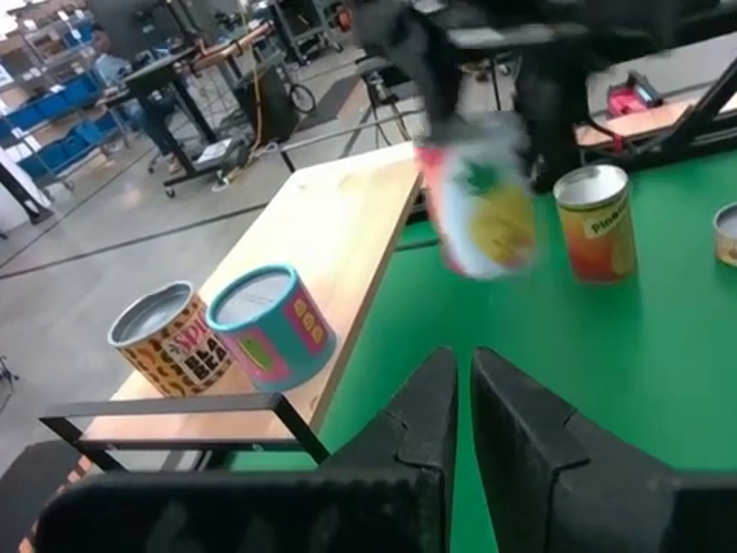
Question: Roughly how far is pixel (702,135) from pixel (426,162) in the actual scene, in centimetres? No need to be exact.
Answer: 48

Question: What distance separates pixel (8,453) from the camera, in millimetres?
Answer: 2280

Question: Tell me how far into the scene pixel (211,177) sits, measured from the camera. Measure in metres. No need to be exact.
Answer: 4.21

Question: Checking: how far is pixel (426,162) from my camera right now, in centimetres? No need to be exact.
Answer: 29

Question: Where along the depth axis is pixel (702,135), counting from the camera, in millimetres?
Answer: 567

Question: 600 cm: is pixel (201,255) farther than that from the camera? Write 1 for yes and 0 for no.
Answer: 0

